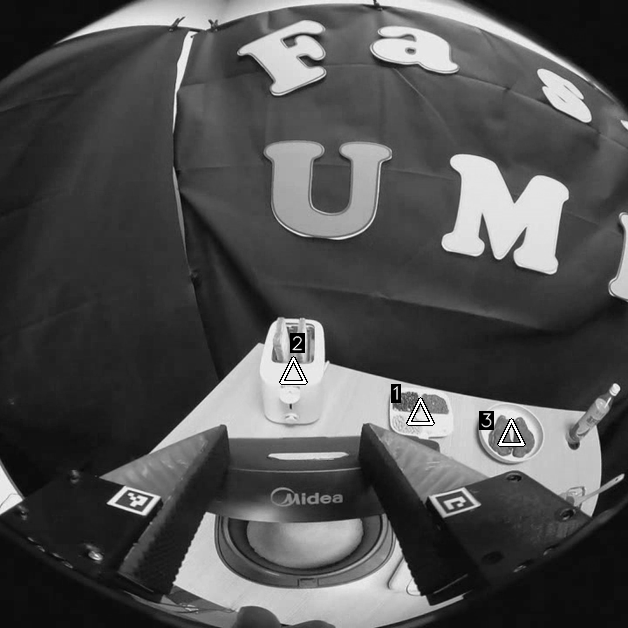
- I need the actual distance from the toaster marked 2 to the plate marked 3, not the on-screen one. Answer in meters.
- 0.539 metres
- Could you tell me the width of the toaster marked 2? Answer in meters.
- 0.118 metres
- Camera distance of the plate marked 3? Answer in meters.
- 0.466 metres
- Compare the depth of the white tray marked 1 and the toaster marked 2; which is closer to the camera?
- the toaster
